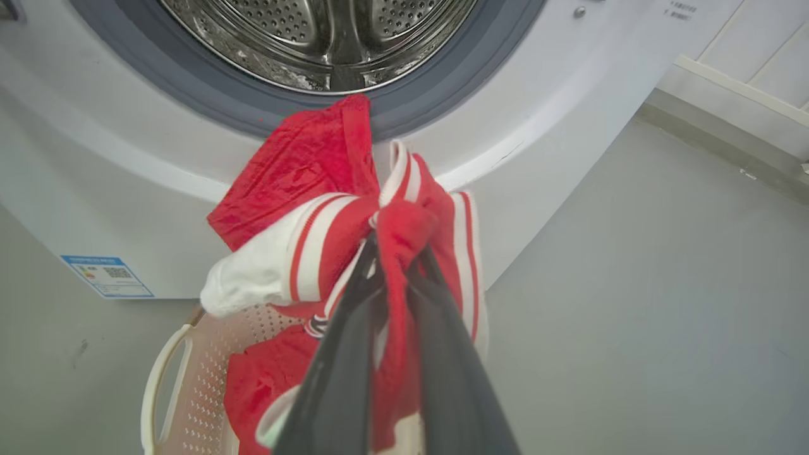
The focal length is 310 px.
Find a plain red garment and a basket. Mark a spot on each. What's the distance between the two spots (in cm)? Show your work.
Plain red garment: pixel (313, 162), depth: about 29.0 cm
Basket: pixel (194, 431), depth: about 31.3 cm
Difference across the image: about 30.8 cm
Depth difference = 31.3 - 29.0 = 2.3 cm
Straight-line distance = sqrt(difference across the image^2 + depth difference^2) = sqrt(30.8^2 + 2.3^2) = 30.9 cm
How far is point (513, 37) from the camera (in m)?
0.242
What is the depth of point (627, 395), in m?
0.503
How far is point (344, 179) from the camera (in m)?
0.291
